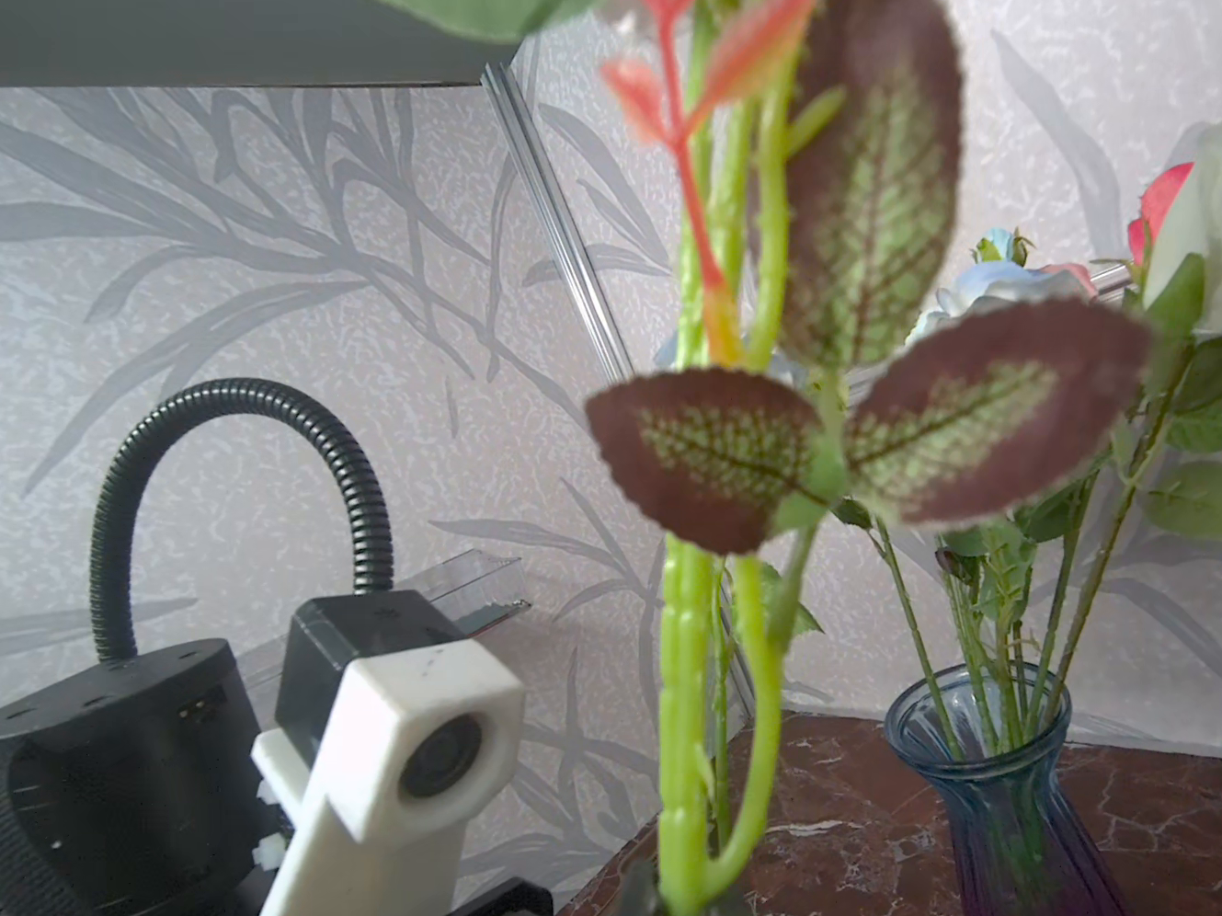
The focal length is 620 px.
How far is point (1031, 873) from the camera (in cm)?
34.7
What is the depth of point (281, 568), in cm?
65.9
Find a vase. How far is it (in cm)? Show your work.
Pixel: (1046, 841)
Edge pixels: (962, 910), (1103, 860)
Span in the image = √((1103 - 962)² + (910 - 860)²) = 150 px
Physical span ≈ 8.4 cm
Depth = focal length × physical span / span in the image = 620 × 8.4 / 150 = 34.7 cm
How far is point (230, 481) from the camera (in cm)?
64.1
